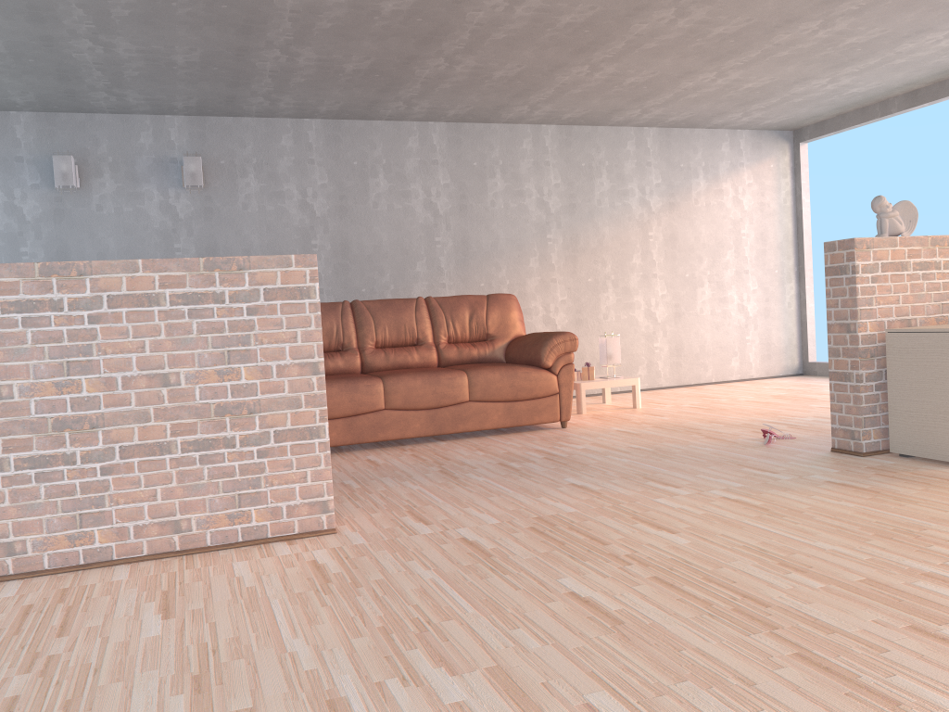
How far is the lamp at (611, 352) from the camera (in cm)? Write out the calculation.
Edge pixels: (611, 334), (613, 377)
Actual size ~ 34.5 cm
Size in the image = sqrt((613 - 611)**2 + (377 - 334)**2) = 43 px
Focal length ~ 820 px
Depth = focal length * actual size / size in the image = 820 * 34.5 / 43 = 657.9 cm
